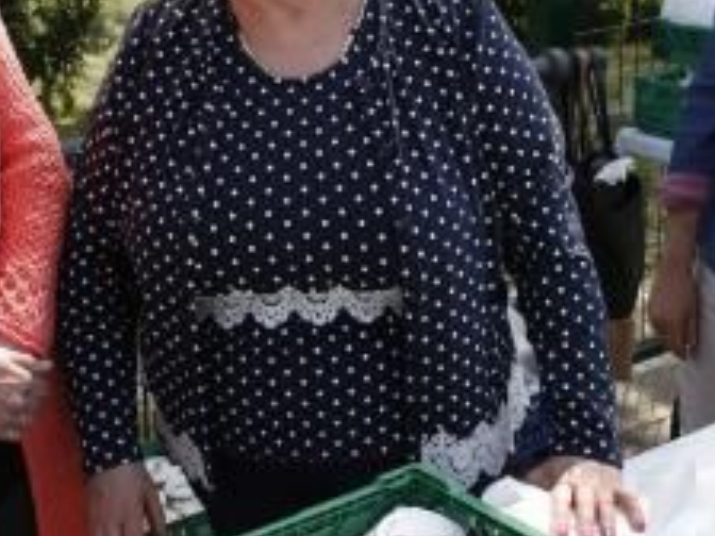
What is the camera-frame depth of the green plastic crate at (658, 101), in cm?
350.2
